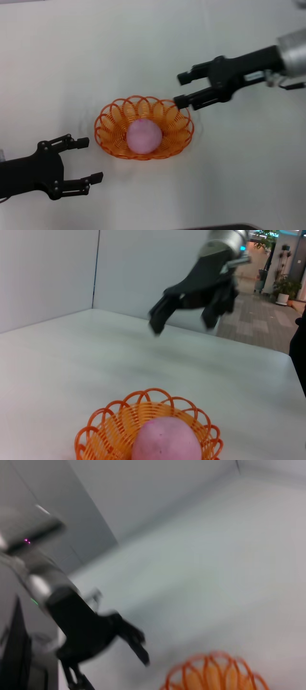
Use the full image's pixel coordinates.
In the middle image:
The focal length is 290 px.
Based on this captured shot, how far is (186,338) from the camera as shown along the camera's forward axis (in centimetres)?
76.2

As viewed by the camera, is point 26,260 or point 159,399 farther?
point 26,260

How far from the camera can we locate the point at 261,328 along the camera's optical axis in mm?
3112

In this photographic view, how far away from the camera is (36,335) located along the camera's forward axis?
616mm

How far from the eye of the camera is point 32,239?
0.605m

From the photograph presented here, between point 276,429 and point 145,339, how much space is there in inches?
14.59

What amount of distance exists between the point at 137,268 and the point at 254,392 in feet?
1.659

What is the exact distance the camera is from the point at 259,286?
16.258 feet

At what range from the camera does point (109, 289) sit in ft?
2.921

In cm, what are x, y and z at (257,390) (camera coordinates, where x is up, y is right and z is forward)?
(-7.9, 19.2, 52.7)

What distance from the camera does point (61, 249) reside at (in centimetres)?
70.2

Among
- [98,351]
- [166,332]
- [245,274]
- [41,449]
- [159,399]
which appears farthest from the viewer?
[245,274]

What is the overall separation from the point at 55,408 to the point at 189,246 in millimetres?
592

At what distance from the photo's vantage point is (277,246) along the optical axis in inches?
189.19

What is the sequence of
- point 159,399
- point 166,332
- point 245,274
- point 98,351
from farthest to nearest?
point 245,274 → point 166,332 → point 98,351 → point 159,399

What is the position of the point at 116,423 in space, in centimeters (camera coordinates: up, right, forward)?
(-8.3, -3.6, 31.8)

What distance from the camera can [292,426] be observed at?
0.430 meters

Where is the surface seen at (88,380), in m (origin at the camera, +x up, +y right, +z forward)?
(-0.054, -0.098, 0.466)

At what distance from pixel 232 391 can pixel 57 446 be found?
0.307 m

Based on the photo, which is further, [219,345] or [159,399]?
[219,345]

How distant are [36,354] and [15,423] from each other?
0.654 ft

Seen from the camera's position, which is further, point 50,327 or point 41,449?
point 50,327

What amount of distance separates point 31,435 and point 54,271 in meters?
0.469
